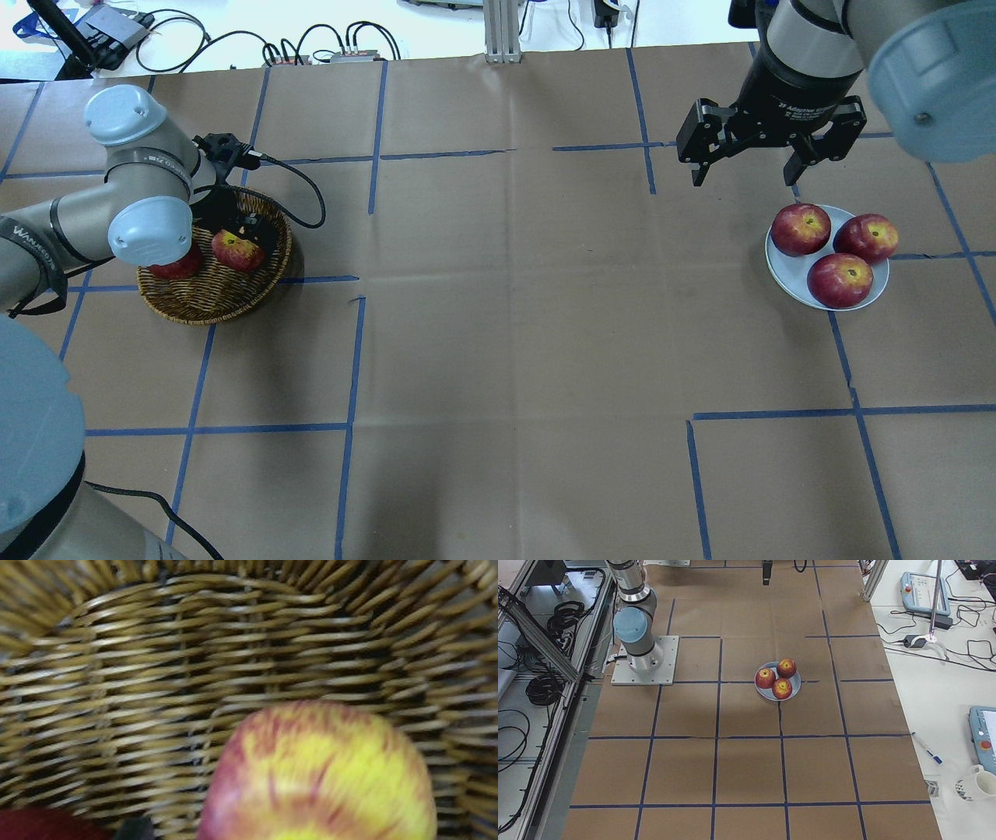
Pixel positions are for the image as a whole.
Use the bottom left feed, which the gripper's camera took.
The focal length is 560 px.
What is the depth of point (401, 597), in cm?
16.2
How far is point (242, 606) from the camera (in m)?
0.179
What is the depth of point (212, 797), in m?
0.131
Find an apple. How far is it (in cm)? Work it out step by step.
Pixel: (311, 824)
Endpoints: (201, 821), (435, 821)
Size in pixels = 435 - 201 = 234 px
Real size ~ 5.5 cm
Distance from the camera = focal length * real size / size in pixels = 560 * 5.5 / 234 = 13.2 cm
